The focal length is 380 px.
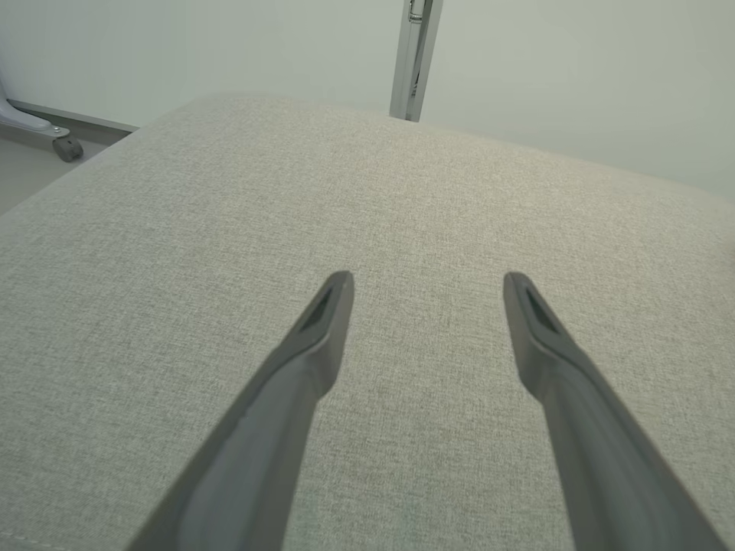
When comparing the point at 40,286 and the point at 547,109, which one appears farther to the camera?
the point at 547,109

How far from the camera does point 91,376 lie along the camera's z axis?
0.20 metres

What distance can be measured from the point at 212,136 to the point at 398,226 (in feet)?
0.69

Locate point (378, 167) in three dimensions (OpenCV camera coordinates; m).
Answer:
(0.011, -0.096, 0.329)

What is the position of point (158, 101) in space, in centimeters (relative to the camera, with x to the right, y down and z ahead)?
(-44.1, -37.0, 82.5)

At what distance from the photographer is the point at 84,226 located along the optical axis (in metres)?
0.26

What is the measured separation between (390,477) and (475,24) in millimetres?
694

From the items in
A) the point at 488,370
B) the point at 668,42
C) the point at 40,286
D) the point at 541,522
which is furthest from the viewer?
the point at 668,42

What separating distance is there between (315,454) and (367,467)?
0.02m

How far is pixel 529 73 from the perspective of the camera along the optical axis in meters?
0.62

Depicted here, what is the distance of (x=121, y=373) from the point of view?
7.75 inches

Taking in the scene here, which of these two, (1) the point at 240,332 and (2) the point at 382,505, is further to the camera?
(1) the point at 240,332

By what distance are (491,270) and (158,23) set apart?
2.688ft

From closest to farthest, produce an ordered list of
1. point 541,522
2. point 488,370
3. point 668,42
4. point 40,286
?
point 541,522 → point 488,370 → point 40,286 → point 668,42

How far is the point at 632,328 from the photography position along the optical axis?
8.64 inches

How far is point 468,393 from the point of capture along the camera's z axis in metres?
0.19

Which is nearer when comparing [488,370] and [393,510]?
[393,510]

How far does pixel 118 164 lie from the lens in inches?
12.80

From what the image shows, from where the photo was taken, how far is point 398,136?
1.284 feet

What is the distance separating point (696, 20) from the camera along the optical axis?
1.641 ft

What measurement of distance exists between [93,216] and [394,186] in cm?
21.4

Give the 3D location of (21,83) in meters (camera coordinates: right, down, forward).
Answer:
(-0.775, -0.433, 0.878)

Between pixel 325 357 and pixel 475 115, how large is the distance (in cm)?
72.6
